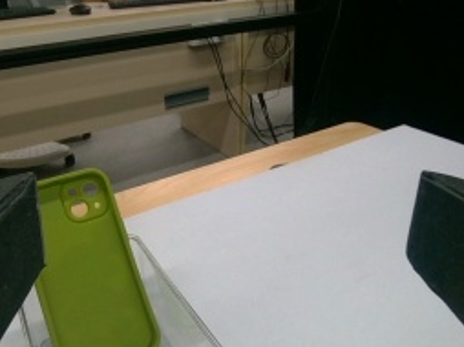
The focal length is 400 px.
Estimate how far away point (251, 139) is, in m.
2.026
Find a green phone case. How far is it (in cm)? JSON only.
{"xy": [99, 315], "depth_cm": 29.9}
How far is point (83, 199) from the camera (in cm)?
31.9
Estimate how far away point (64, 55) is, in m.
1.061
